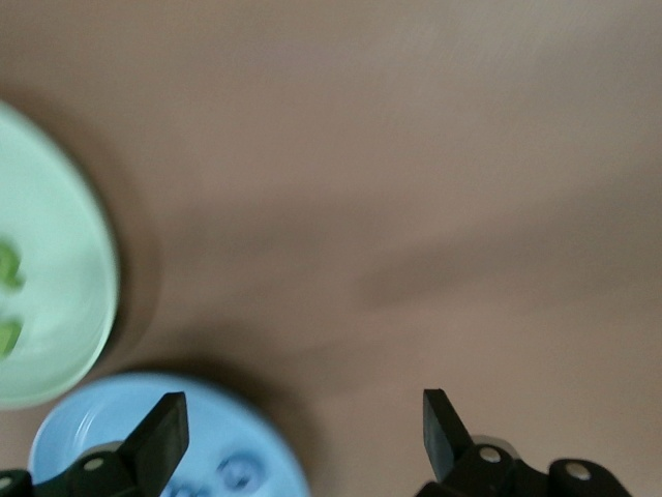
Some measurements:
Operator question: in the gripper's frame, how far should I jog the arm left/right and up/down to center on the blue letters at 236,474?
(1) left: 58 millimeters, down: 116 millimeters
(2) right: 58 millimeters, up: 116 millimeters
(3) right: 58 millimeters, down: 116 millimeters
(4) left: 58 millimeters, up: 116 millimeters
1
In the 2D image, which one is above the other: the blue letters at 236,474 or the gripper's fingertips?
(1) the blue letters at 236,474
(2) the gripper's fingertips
2
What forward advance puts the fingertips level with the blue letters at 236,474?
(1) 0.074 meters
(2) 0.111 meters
2
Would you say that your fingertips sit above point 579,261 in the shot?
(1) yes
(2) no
2
